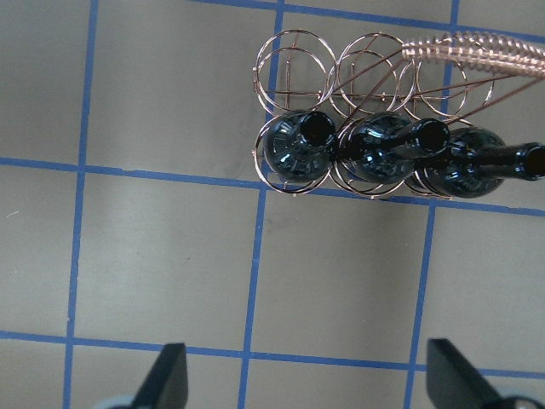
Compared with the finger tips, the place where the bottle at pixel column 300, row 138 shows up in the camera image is higher.
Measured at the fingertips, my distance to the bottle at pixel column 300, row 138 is 6.5 in.
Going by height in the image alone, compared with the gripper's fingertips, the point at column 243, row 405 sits lower.
